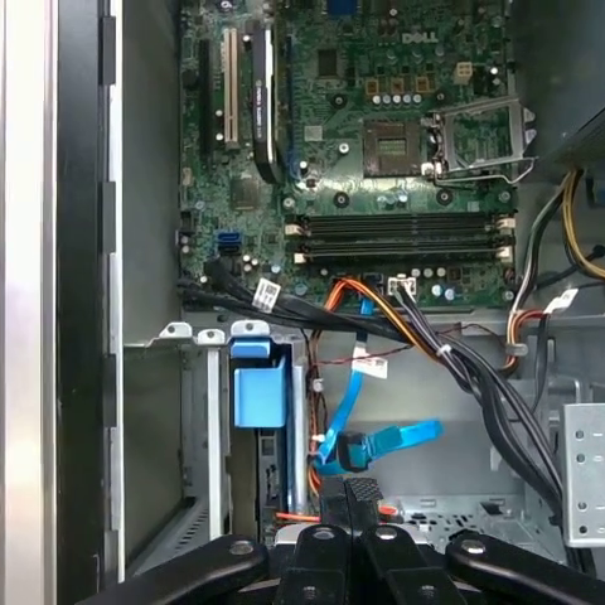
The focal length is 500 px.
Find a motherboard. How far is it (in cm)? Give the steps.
Pixel: (354, 126)
Opposite edges: (181, 151), (519, 155)
Apparent size = sqrt((519 - 181)^2 + (155 - 151)^2) = 338 px
Real size ≈ 24.3 cm
Depth = focal length * real size / apparent size = 500 * 24.3 / 338 = 35.9 cm
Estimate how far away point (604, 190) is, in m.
0.367
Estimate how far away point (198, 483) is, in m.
0.377
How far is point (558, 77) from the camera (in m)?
0.299
